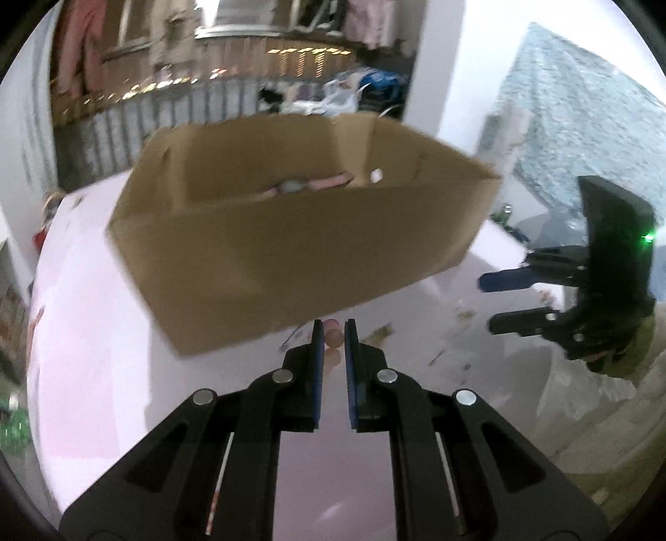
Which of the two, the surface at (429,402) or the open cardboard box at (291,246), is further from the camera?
open cardboard box at (291,246)
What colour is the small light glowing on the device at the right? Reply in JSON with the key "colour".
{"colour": "green"}
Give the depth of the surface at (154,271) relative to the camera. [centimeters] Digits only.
10.3
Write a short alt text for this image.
A black gripper holds its jaws around a small pinkish object in front of a cardboard box on a pale table.
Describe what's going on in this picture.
A gripper's two dark jaws reach in from the bottom, closing around a small pinkish object over a pale table. An open cardboard box sits on the table behind them, and another black gripper-like device is at the right. In the background, clothes hang near a railing with string lights, and a pale blue patterned cloth hangs on the right.
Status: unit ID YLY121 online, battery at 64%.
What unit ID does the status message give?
YLY121
